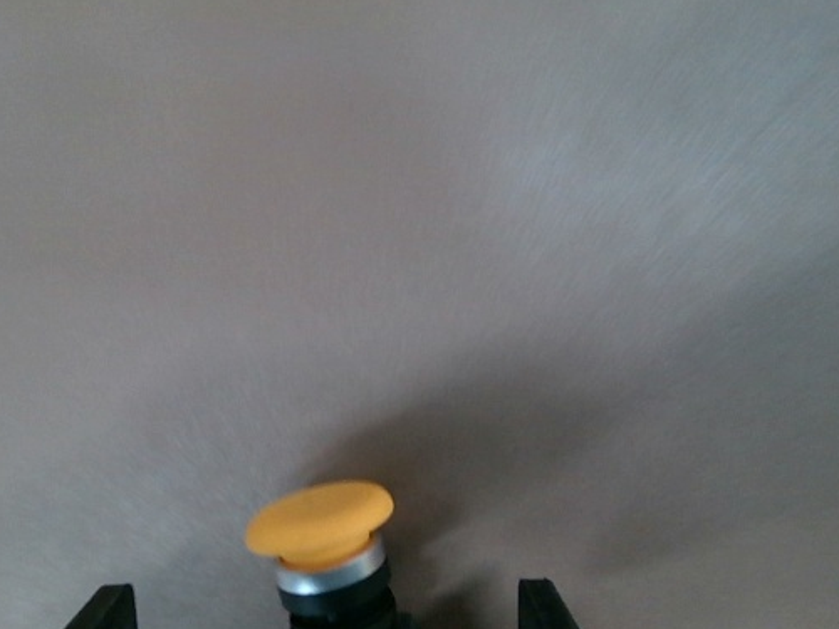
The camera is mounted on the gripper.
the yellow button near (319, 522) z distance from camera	0.164 meters
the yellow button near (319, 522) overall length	0.038 meters
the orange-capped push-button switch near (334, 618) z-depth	0.162 meters
